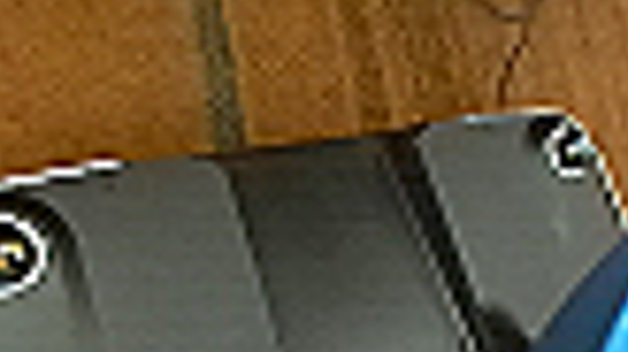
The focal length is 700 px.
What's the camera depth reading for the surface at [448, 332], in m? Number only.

0.616

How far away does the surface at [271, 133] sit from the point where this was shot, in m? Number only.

0.914

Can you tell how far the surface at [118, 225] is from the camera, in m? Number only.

0.518

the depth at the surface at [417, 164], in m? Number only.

0.655

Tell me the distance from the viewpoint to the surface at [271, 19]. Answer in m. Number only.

0.955

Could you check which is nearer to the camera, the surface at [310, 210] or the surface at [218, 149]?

surface at [310, 210]

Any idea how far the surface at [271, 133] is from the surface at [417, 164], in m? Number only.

0.303

